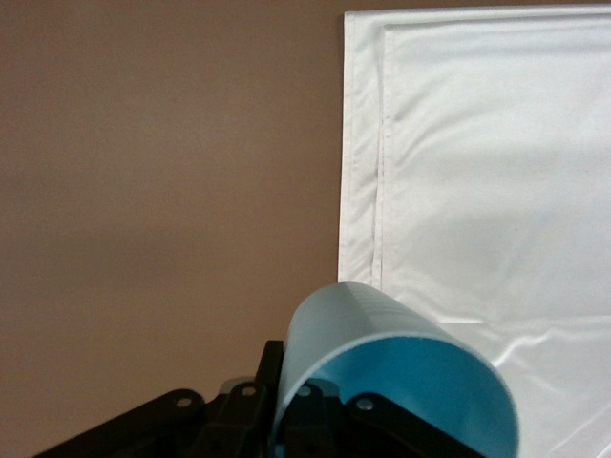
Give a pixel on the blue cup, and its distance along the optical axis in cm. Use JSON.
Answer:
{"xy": [400, 383], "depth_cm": 17.9}

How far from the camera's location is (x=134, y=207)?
0.46m

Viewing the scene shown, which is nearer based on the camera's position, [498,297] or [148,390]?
[498,297]

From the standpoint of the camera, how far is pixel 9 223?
46.8 cm

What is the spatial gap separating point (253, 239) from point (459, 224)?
0.25 m

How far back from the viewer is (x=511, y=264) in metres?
0.46

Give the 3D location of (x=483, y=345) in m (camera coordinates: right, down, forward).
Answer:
(0.230, 0.148, 0.483)

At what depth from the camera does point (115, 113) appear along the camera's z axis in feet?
1.43

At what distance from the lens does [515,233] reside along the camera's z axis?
45.0 centimetres

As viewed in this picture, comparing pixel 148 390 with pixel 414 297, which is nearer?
pixel 414 297

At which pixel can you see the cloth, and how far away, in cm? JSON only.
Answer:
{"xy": [486, 173], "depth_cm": 43.5}

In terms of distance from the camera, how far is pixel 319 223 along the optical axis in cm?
45.6

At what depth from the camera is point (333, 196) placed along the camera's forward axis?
1.471ft

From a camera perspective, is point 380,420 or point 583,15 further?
point 583,15

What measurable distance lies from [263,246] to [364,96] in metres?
0.21

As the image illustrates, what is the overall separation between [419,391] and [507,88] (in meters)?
0.38

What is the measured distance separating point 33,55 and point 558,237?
65.6cm

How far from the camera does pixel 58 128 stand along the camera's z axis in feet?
1.44

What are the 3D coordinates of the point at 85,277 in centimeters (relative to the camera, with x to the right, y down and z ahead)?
(-29.2, 5.8, 48.1)
